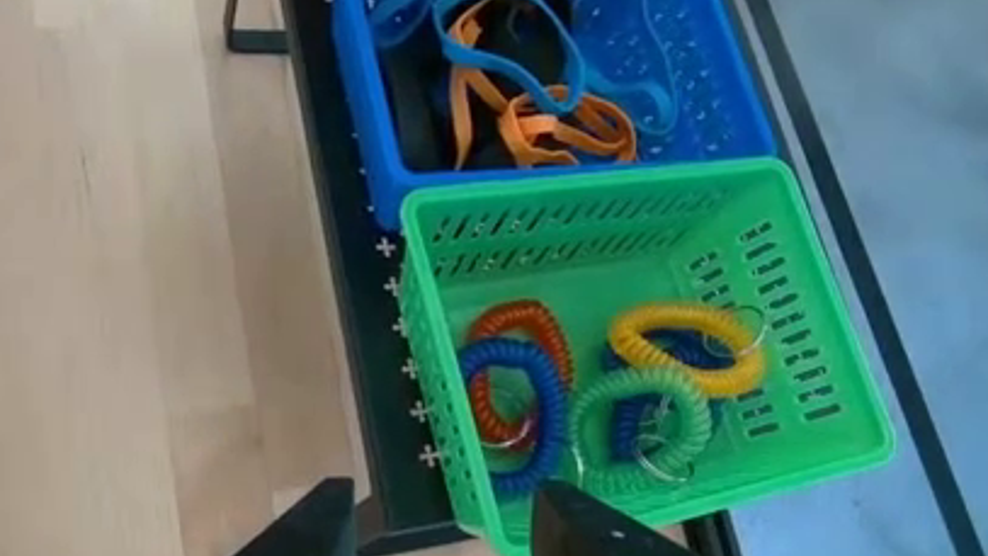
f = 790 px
Operator: Give the fingertip-relative position of the blue basket @ 719,127, gripper frame. (Unit: cm) Digits only. Count left and up and forward as positive.
Robot: -11.9, +4.0, +22.0
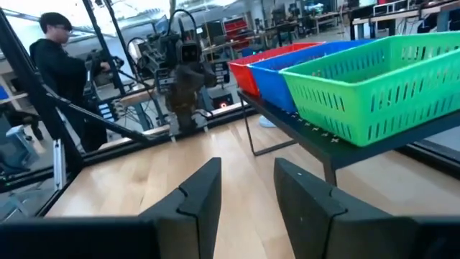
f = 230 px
Operator: Give the fingertip-relative position of the green basket @ 374,89, gripper frame. (Unit: cm) Digits only. Use signs: + is left and up and forward.
Robot: -8.9, +2.4, +6.3
